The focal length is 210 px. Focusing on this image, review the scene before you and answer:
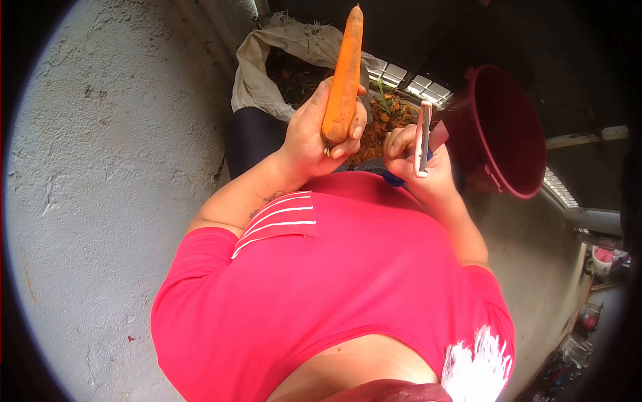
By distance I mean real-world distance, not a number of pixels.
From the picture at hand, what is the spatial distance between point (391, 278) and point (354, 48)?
0.223 metres

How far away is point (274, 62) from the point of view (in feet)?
2.156

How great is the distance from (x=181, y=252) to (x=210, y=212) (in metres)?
0.091

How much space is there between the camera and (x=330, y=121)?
19.3 centimetres

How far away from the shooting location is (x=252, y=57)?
0.523 metres

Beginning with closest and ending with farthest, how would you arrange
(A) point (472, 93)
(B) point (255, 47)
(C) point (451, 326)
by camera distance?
(C) point (451, 326), (A) point (472, 93), (B) point (255, 47)

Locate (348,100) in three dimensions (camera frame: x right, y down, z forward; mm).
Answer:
(25, -97, 179)

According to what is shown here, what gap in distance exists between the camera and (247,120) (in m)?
0.486

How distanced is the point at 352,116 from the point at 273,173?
12.4 centimetres

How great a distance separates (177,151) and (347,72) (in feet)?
2.101

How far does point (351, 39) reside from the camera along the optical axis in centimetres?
13.9

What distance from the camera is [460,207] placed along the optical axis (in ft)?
0.830

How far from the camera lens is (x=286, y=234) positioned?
21.3cm

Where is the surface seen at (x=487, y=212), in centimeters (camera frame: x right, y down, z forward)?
(103.4, 6.9, 97.8)

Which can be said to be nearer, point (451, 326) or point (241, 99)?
point (451, 326)

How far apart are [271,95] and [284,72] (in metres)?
0.235

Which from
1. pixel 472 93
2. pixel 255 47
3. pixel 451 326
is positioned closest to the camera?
pixel 451 326

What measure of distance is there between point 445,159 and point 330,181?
0.183 m

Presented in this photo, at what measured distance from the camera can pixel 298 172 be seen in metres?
0.253

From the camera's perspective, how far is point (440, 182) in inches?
8.56

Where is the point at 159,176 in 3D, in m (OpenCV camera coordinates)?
(-0.504, -0.078, 0.484)
